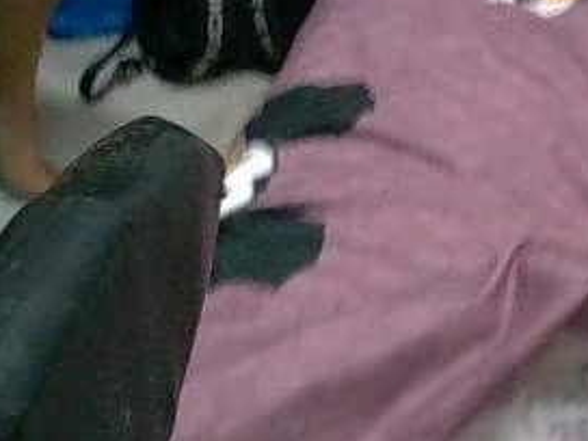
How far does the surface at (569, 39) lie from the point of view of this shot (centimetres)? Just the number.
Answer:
67.8
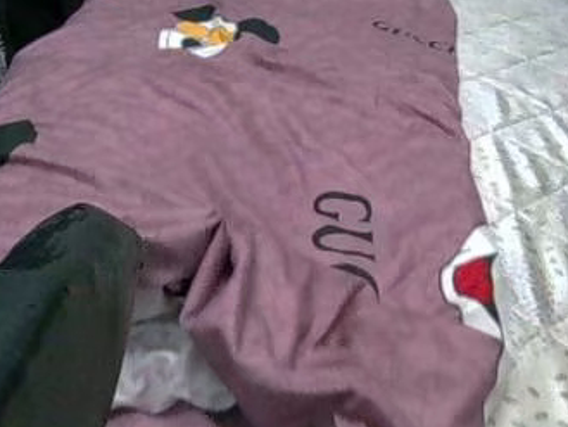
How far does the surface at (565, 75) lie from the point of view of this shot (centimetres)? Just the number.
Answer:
79.9
